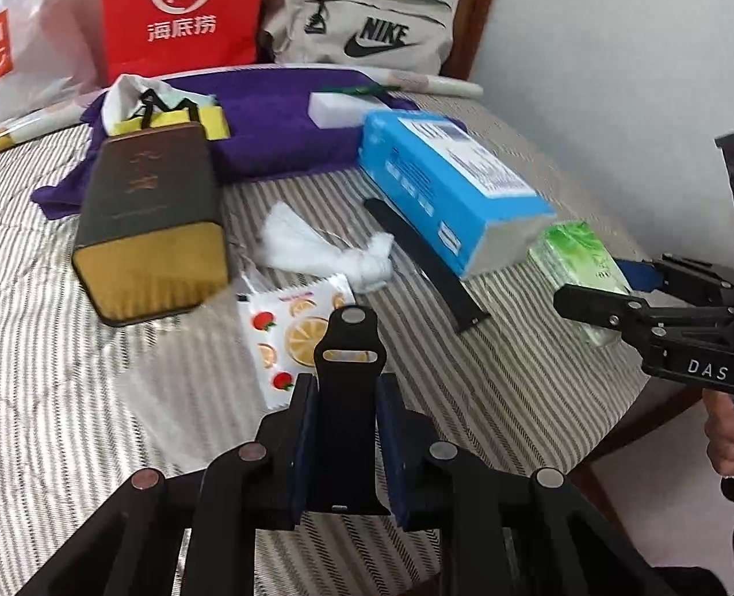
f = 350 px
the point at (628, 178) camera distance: 49 cm.
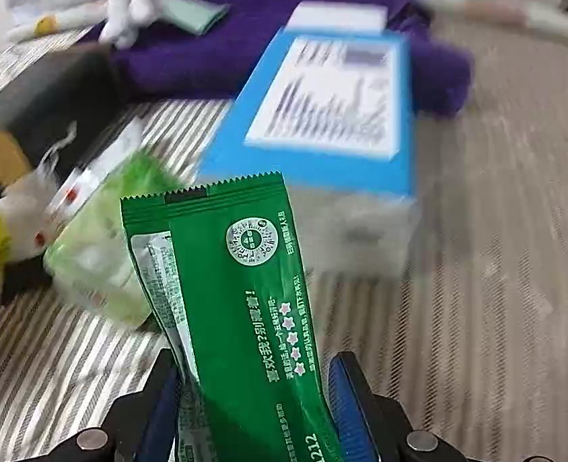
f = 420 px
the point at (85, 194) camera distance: 22 cm.
